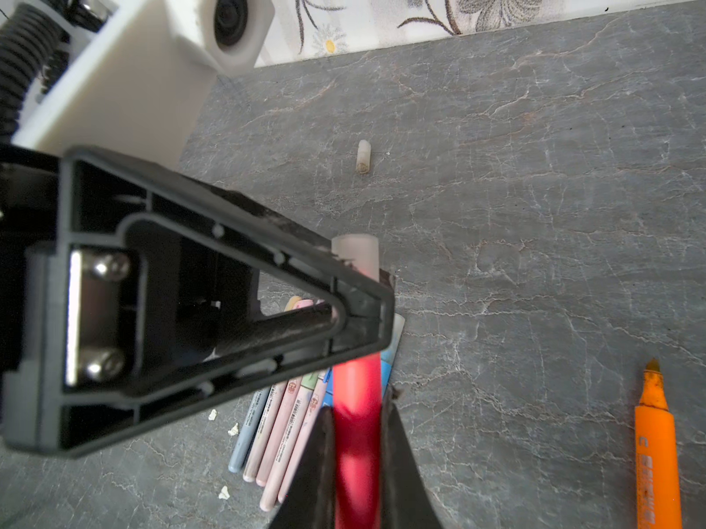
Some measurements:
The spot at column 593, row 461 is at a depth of 16.9 cm.
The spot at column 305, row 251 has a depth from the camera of 7.4 cm.
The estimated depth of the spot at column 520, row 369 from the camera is 20.2 cm.
